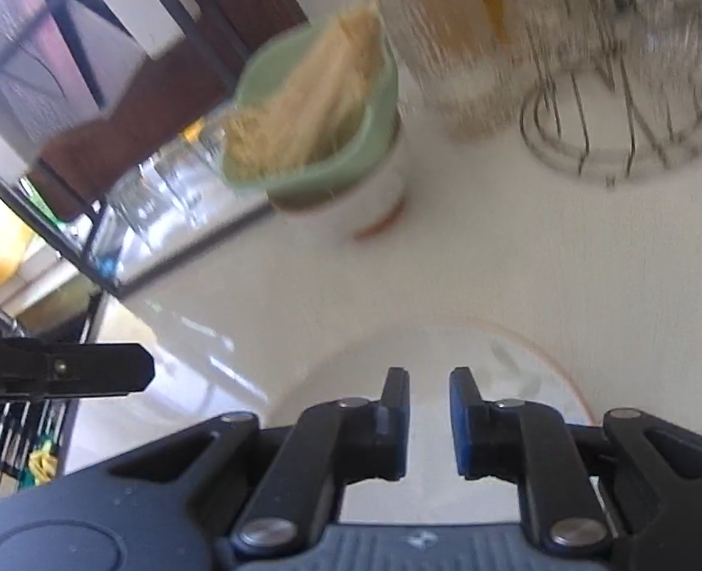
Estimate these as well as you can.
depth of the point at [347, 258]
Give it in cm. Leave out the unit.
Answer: 41
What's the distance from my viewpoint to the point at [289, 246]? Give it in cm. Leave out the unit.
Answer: 47
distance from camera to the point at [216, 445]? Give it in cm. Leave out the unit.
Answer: 8
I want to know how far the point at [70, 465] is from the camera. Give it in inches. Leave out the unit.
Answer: 18
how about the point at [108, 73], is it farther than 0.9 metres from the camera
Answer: no
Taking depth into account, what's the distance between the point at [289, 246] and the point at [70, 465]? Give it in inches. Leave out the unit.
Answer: 13
